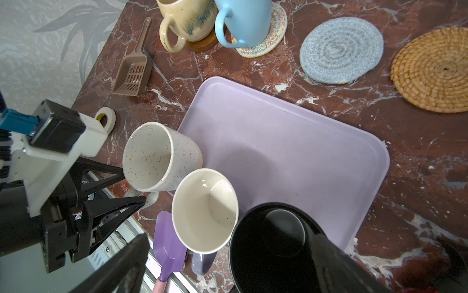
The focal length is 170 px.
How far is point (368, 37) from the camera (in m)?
0.24
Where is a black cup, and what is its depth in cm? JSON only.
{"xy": [270, 255], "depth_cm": 21.9}
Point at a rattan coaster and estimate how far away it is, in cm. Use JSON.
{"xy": [423, 76], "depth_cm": 21.1}
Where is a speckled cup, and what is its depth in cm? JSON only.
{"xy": [161, 155], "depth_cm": 30.5}
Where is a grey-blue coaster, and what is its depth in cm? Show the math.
Pixel: (342, 49)
Edge pixels: (323, 22), (358, 77)
Apparent size = √((358 - 323)² + (77 - 22)²) = 65 px
Physical size ≈ 10.5 cm
Distance = focal length · physical size / apparent size = 170 · 10.5 / 65 = 27.5 cm
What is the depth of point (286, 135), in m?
0.26
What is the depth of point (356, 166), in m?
0.22
